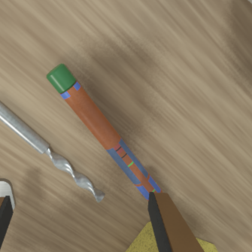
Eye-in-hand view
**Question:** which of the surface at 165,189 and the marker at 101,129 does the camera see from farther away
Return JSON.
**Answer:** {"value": "surface at 165,189"}

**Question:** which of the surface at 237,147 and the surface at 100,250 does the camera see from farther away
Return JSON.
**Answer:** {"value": "surface at 100,250"}

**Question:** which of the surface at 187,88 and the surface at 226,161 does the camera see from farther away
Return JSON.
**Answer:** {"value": "surface at 226,161"}

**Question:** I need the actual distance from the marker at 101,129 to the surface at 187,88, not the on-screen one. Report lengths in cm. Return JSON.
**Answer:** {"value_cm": 5.6}

